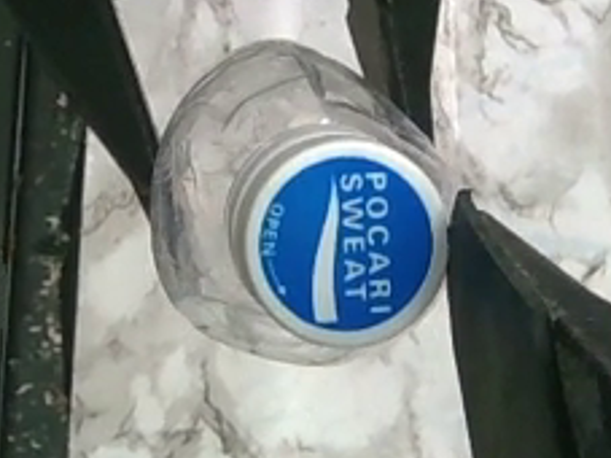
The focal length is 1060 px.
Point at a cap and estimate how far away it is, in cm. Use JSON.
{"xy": [340, 241], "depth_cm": 14.6}
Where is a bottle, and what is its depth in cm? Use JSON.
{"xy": [302, 198], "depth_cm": 14.5}
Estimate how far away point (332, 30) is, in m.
0.522
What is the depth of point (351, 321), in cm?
14.7
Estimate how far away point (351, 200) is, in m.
0.146
